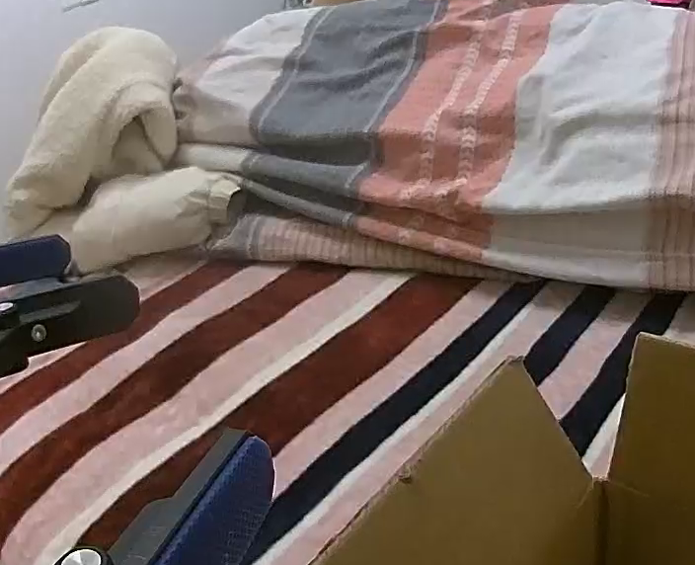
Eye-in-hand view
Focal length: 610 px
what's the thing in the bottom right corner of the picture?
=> an open cardboard box
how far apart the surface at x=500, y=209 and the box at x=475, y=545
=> about 41.9 cm
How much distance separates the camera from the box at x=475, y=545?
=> about 20.0 cm
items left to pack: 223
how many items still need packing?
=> there are 223 items left to pack.
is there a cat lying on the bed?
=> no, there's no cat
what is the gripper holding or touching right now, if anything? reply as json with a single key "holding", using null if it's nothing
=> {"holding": null}
